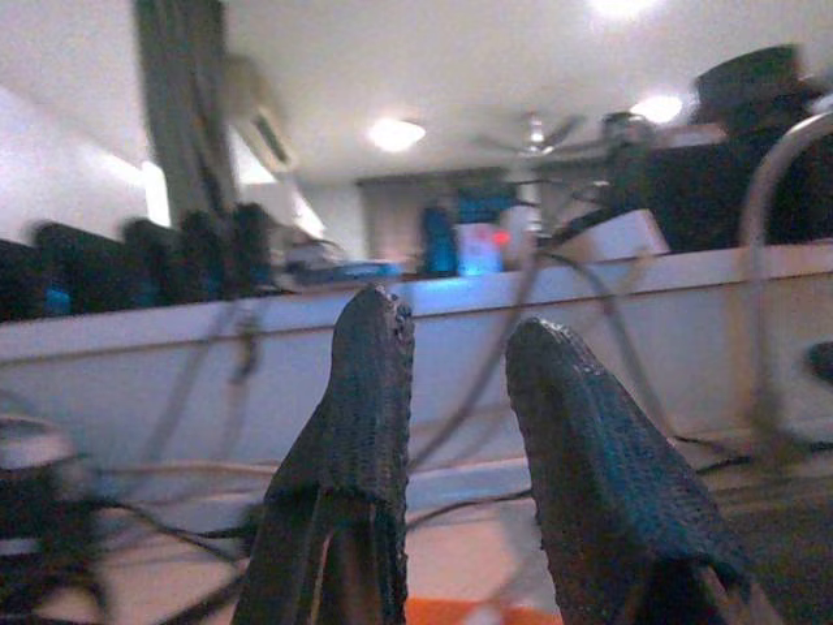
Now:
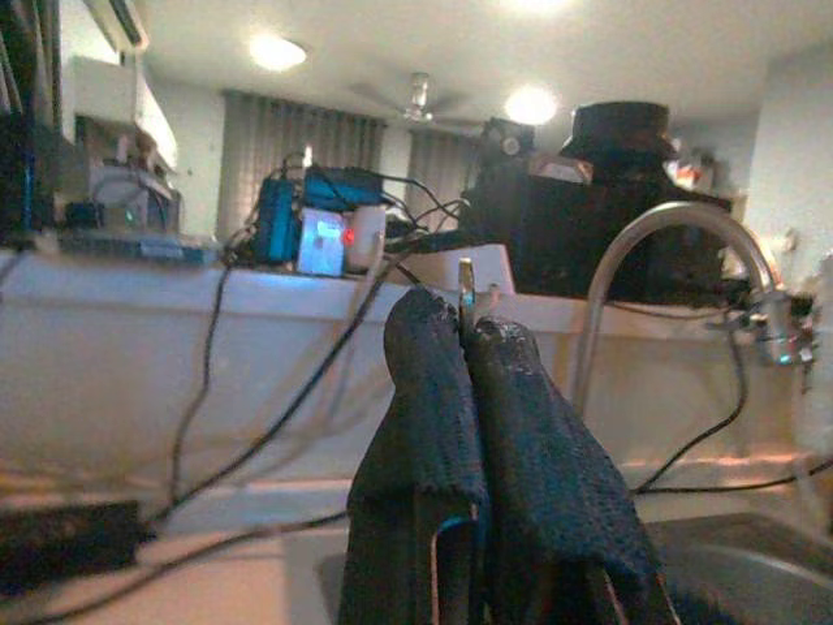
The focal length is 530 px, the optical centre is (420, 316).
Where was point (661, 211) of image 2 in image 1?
[799, 130]
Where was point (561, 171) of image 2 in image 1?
[690, 138]
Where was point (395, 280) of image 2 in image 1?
[547, 265]
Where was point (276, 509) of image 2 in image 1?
[484, 485]
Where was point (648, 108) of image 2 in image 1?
[773, 53]
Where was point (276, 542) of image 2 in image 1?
[489, 510]
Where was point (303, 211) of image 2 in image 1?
[457, 228]
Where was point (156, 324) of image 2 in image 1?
hidden
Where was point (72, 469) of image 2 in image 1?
hidden
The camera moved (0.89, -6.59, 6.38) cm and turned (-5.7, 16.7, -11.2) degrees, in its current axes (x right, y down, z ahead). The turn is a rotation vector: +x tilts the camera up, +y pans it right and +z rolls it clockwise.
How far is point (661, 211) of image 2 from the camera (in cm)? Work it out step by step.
In image 1: (799, 130)
Lens distortion: small
Corrected for the turn = (799, 130) rotated by (5.7, -16.7, 11.2) degrees = (638, 157)
Shift in y = 157 - 211 = -54 px
Pixels from centre = 157 - 316 = -159 px
Depth = (focal length * move down - pixels from centre * move ahead) / shift = (530 * (-6.59) - (-159) * 6.38) / (-54) = (-3492.7 - (-1014.42)) / (-54) = -2478.28 / (-54) = 45.9 cm
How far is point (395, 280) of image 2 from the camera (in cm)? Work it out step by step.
In image 1: (547, 265)
Lens distortion: small
Corrected for the turn = (547, 265) rotated by (5.7, -16.7, 11.2) degrees = (404, 224)
Shift in y = 224 - 280 = -56 px
Pixels from centre = 224 - 316 = -92 px
Depth = (focal length * move down - pixels from centre * move ahead) / shift = (530 * (-6.59) - (-92) * 6.38) / (-56) = (-3492.7 - (-586.96)) / (-56) = -2905.74 / (-56) = 51.9 cm
